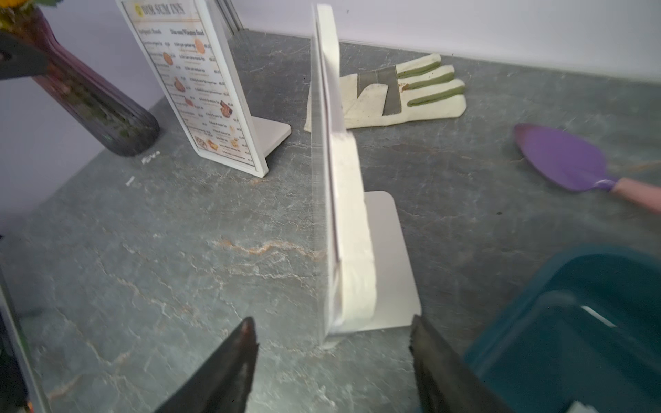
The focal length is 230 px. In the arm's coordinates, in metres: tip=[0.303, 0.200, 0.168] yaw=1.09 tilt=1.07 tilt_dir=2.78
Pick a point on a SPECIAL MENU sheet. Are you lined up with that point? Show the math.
SPECIAL MENU sheet: pixel (168, 24)
Going straight down, the gripper lands at: (368, 354)
Gap right in the picture ≈ -0.188 m
Gap up in the picture ≈ 0.292 m
Picture right, in the arm's axes = (cos(yaw), sin(yaw)) = (cos(1.09), sin(1.09)) = (0.462, 0.887)
Picture up, in the arm's axes = (-sin(yaw), cos(yaw)) = (-0.887, 0.462)
Move = gap right · picture right + gap up · picture up = -0.188 · (0.462, 0.887) + 0.292 · (-0.887, 0.462) = (-0.346, -0.032) m
New position = tip + move = (0.303, 0.200) + (-0.346, -0.032) = (-0.043, 0.168) m
Distance to move = √((-0.346)² + (-0.032)²) = 0.347 m
Lined up (within 0.02 m)? 0.347 ≥ 0.02, so no
